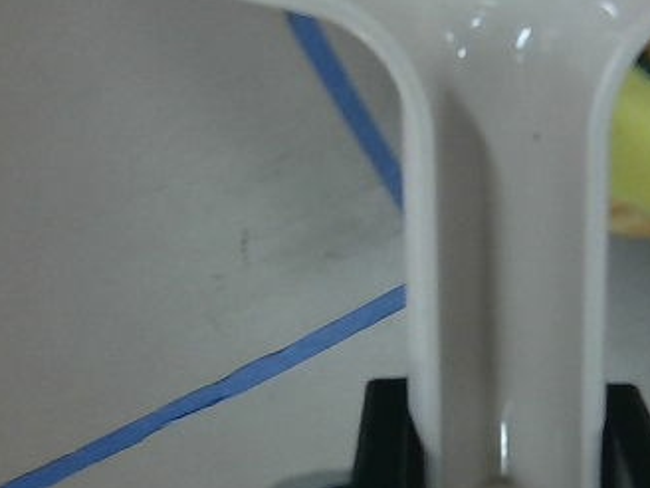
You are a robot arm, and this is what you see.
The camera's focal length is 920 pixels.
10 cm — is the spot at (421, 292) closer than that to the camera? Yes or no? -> no
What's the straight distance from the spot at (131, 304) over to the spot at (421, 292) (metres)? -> approximately 0.261 m
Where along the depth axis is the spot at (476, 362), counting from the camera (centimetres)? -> approximately 14.7 cm
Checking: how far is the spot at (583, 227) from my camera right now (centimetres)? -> approximately 13.8 cm
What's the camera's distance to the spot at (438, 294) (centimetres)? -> approximately 14.2 cm
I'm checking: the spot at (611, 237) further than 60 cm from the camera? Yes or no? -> no
